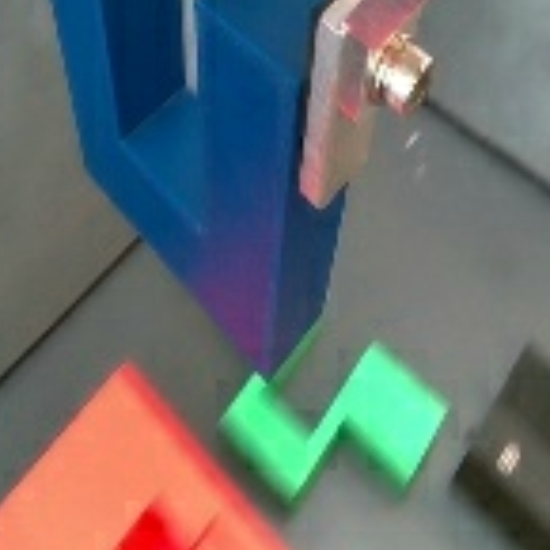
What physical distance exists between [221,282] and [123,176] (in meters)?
0.051

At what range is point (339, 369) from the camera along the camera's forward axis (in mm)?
450

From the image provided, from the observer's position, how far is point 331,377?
17.57 inches

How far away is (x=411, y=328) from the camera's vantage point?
1.539ft

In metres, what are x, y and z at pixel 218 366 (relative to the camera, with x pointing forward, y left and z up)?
(0.445, 0.043, -0.051)

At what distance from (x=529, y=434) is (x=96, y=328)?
31.9 cm

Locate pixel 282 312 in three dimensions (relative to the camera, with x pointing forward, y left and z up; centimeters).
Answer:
(18.4, -0.2, -0.9)

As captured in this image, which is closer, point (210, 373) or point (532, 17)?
point (210, 373)

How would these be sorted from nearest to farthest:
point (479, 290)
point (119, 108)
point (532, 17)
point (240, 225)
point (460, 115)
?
point (240, 225) → point (119, 108) → point (479, 290) → point (532, 17) → point (460, 115)

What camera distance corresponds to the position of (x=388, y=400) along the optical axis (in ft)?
1.338

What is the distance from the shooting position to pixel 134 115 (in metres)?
0.201

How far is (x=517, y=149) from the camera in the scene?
54.1cm

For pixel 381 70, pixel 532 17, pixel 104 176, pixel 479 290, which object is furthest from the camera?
pixel 532 17

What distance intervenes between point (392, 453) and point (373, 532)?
0.042m

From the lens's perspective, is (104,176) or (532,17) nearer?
(104,176)

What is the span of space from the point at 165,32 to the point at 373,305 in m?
0.316

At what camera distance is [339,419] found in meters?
0.399

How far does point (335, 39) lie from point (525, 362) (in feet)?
1.186

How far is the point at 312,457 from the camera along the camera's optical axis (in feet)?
1.267

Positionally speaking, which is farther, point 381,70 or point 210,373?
point 210,373

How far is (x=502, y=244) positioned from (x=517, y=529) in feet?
0.625

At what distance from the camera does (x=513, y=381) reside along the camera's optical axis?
42.9 cm

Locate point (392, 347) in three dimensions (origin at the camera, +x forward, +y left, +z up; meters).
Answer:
(0.461, -0.088, -0.040)
